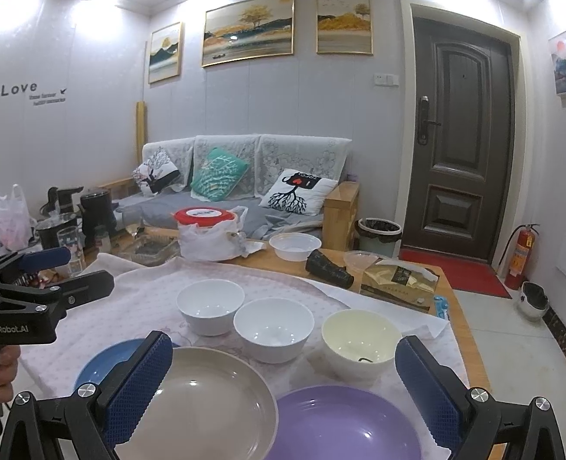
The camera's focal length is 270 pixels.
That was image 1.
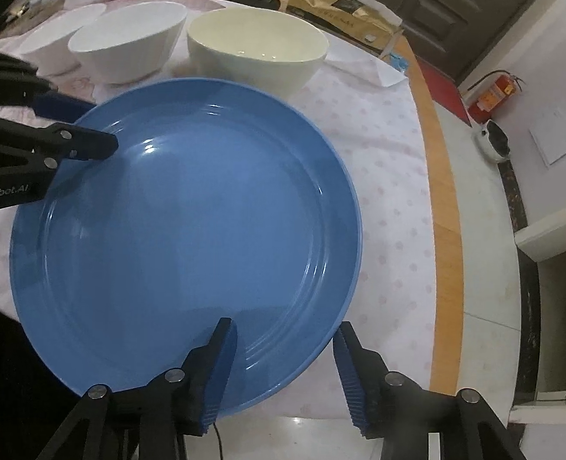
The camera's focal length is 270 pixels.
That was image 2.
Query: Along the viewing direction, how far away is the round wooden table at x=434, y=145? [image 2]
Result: ~10.8 inches.
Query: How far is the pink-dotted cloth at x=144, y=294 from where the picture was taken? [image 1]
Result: ~20.6 inches.
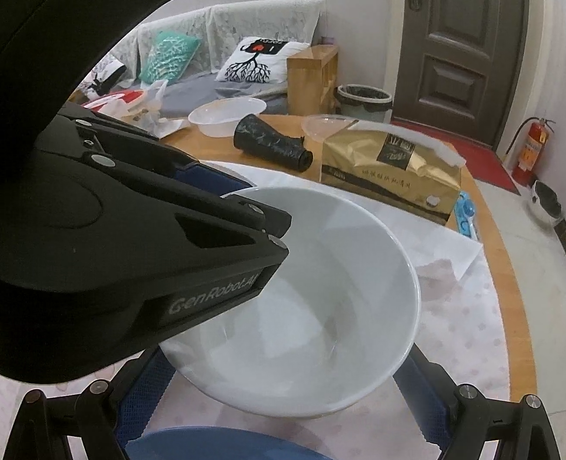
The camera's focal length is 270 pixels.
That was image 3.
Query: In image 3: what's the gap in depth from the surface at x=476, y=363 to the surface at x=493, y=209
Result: ~35.1 inches.
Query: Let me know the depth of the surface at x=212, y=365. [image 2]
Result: ~3.1 inches.
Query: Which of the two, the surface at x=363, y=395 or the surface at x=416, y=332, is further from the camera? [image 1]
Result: The surface at x=416, y=332.
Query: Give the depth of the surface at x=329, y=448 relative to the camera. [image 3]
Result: ~5.1 inches.
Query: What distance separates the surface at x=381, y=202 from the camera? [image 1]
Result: ~72.0 inches.
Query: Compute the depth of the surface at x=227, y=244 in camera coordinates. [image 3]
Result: ~2.5 inches.
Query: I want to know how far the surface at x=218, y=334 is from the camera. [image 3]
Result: ~4.9 inches.
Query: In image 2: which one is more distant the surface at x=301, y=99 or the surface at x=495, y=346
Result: The surface at x=495, y=346.
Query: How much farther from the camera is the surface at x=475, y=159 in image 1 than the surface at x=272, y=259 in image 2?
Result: 59.2 inches.
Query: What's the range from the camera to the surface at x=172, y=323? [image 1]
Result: ~17.4 inches.
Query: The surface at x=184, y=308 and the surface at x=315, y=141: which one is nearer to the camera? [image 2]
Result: The surface at x=184, y=308.
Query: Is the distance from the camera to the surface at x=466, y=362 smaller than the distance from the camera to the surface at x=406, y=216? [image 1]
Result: Yes.
